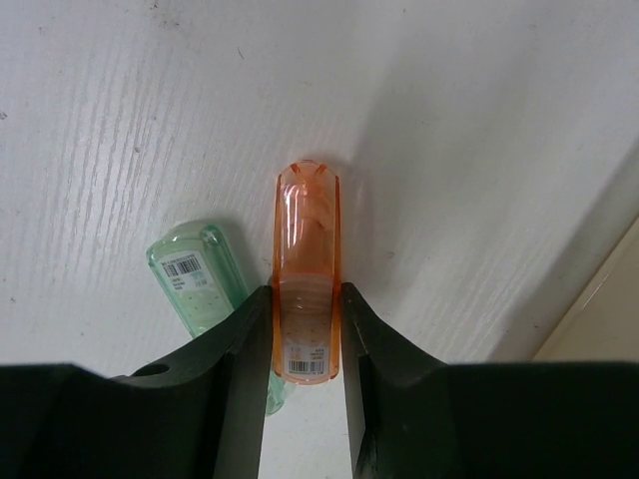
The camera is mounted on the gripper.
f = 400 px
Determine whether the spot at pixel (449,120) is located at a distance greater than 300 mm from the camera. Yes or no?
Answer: no
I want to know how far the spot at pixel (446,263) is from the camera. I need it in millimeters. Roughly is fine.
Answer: 146 mm
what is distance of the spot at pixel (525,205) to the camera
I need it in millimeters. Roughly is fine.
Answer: 138 mm
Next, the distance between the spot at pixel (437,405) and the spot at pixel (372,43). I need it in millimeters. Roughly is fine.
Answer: 114 mm
